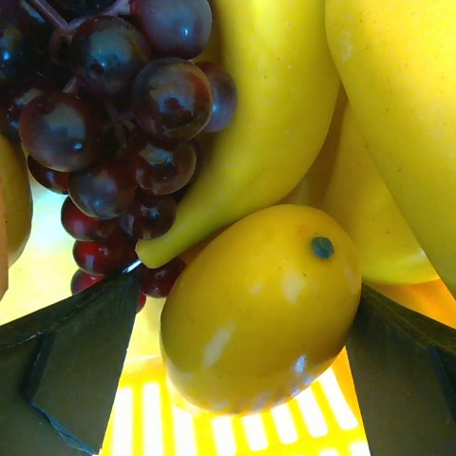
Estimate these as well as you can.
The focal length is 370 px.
Operator: To get my fingers lined up with the banana at (x=275, y=54), which way and how far do I move sideways? Round it.
Robot: Right by 0.01 m.
Operator: What's the depth to the banana at (x=275, y=54)?
A) 0.09 m
B) 0.05 m
C) 0.16 m
Robot: A
Operator: How far off is the fruit at (x=257, y=313) from the hand's fingertips?
A) 0.03 m
B) 0.01 m
C) 0.08 m
D) 0.05 m
Robot: D
